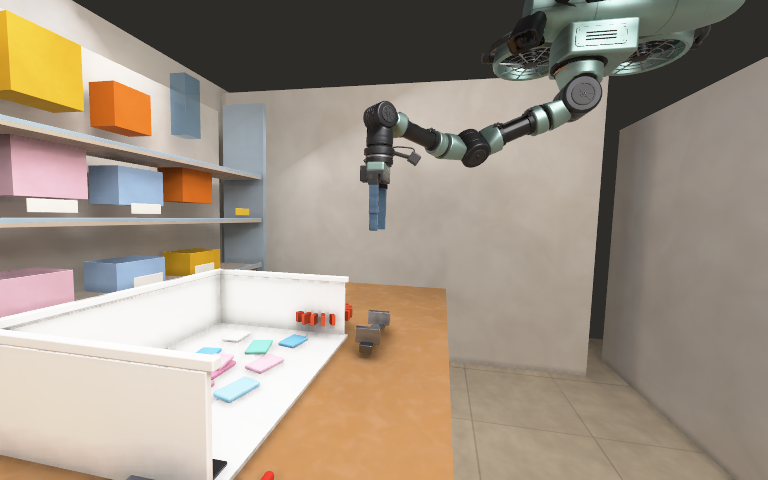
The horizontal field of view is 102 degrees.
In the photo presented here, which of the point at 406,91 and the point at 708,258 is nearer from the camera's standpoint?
the point at 708,258

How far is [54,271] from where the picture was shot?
1.143 metres

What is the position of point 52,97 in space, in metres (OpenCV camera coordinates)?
(-1.247, -0.536, 1.169)

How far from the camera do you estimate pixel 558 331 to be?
2.240 m

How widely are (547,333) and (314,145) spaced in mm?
2270

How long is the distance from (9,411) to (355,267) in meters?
2.134

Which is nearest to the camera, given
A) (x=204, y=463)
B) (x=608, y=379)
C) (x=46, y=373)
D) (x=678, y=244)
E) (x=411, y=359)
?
(x=204, y=463)

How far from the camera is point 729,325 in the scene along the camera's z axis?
1.403 metres

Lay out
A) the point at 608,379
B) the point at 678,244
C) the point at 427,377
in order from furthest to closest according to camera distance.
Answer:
the point at 608,379
the point at 678,244
the point at 427,377

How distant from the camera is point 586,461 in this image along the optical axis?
143.3 cm

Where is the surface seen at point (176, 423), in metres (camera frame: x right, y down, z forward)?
(-0.217, 0.192, 0.325)

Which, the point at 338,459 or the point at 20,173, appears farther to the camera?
the point at 20,173

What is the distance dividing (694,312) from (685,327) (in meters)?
0.108

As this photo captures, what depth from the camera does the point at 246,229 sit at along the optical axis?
7.392 ft

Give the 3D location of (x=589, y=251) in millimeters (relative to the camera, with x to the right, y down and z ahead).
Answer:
(1433, 80, 2167)

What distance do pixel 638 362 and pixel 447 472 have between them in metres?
2.353

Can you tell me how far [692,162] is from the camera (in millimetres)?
1649

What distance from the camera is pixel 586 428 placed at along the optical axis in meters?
1.662

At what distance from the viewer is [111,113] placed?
1.403 metres

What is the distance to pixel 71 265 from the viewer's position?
142.8 cm

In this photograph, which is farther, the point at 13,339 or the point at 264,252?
the point at 264,252

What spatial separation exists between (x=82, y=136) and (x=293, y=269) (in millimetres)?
1642

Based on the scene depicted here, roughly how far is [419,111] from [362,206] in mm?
829
